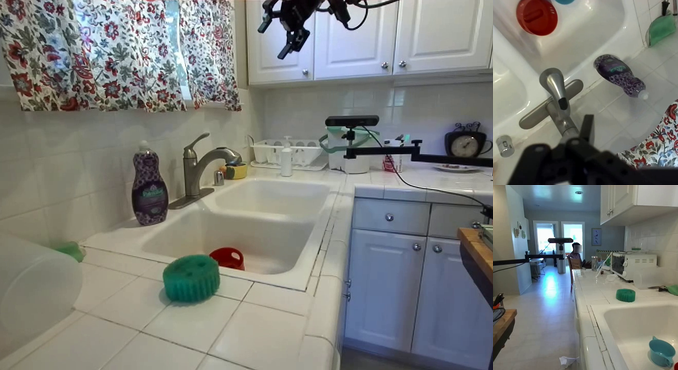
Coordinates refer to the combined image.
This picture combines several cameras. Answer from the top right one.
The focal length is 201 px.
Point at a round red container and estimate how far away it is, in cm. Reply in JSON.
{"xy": [538, 27], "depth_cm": 71.3}
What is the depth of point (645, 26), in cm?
75.8
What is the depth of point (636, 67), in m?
0.77
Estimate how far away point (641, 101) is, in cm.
67.6
